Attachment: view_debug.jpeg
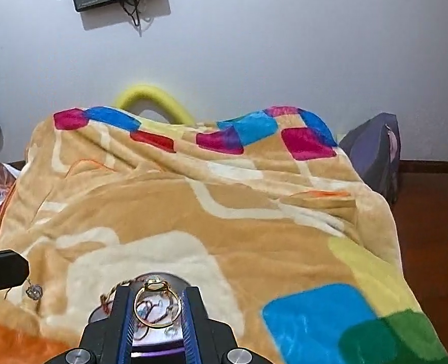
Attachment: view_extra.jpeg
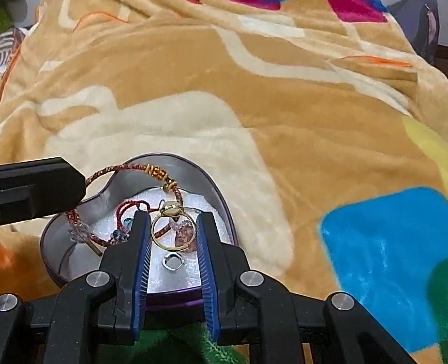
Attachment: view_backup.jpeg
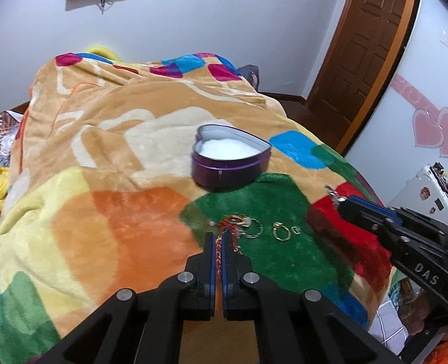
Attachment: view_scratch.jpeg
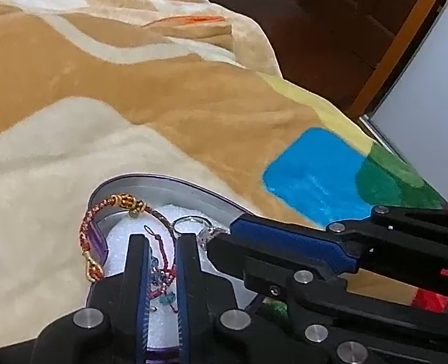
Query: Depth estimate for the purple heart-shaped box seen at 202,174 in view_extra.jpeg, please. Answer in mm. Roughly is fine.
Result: 170
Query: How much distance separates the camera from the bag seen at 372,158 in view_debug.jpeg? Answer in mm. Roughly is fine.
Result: 1284
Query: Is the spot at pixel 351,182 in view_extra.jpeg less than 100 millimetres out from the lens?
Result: no
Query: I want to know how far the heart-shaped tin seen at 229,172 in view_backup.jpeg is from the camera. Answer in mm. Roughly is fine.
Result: 207
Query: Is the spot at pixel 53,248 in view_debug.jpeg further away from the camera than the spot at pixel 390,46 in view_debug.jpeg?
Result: no
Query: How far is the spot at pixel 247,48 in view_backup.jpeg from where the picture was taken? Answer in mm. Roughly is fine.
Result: 1376
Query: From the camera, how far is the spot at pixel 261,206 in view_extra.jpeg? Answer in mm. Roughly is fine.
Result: 183
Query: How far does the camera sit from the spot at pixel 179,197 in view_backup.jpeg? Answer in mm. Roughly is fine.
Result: 205
